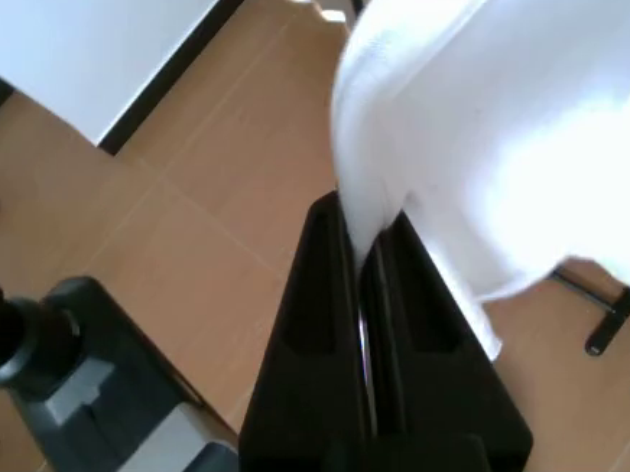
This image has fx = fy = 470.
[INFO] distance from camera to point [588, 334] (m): 1.191
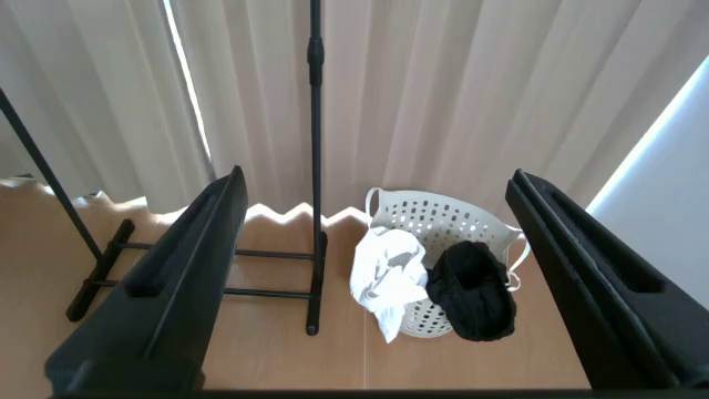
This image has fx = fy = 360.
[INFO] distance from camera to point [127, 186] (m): 1.379
